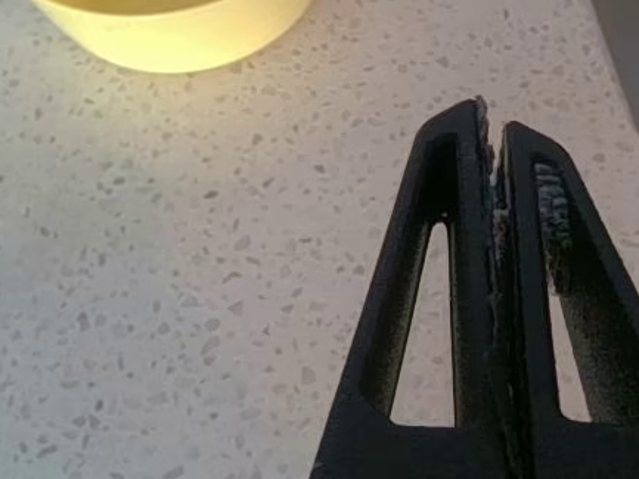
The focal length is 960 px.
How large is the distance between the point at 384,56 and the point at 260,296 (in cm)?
9.4

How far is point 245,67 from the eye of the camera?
0.324m

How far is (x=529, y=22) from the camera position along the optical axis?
12.75 inches

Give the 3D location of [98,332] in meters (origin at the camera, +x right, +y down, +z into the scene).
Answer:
(-0.062, 0.026, 0.284)

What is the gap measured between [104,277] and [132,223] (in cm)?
2.0

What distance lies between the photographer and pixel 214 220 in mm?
299

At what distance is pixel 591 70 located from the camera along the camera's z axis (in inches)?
12.39

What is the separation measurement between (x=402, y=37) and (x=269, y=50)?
4.5cm

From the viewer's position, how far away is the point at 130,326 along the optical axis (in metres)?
0.284

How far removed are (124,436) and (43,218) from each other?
0.252 feet

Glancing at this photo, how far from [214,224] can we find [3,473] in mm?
90

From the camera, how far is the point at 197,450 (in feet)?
0.873

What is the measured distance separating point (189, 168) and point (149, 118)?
0.024 m

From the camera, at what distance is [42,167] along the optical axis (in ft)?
1.028

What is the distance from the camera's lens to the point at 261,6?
29.2cm

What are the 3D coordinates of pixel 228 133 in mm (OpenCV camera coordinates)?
(-28, -35, 312)

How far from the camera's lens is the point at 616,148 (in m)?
0.300

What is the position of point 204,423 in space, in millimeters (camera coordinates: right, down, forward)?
(-30, 49, 269)
